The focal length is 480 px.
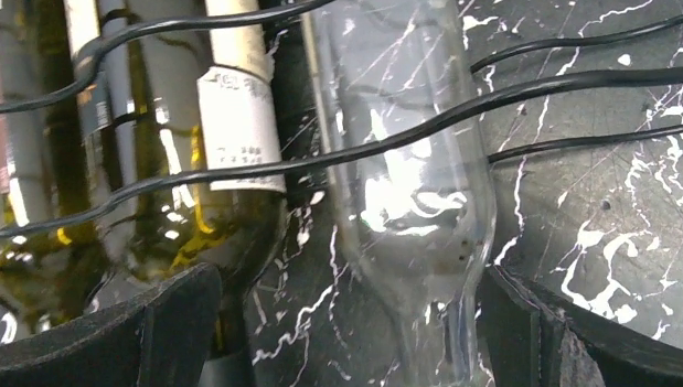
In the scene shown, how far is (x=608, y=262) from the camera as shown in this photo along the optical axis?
0.616ft

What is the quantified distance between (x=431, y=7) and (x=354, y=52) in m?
0.03

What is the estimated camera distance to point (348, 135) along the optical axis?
0.16m

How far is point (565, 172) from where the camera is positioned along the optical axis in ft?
0.64

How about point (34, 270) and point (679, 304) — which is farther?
point (34, 270)

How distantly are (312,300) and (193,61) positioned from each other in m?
0.12

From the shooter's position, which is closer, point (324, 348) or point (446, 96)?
point (446, 96)

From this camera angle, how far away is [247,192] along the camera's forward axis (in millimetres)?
182

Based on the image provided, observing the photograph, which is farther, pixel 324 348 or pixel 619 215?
pixel 324 348

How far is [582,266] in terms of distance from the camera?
19.2cm

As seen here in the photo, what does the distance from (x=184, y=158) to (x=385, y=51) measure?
3.17 inches

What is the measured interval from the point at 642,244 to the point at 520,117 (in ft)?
0.24

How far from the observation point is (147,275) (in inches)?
7.19

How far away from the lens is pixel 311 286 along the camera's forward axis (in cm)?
23.7

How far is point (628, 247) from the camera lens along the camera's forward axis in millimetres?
185

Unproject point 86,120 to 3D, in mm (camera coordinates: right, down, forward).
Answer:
(-94, -27, 184)

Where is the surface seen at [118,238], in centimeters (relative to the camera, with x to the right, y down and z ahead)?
(-8.3, 1.7, 18.3)
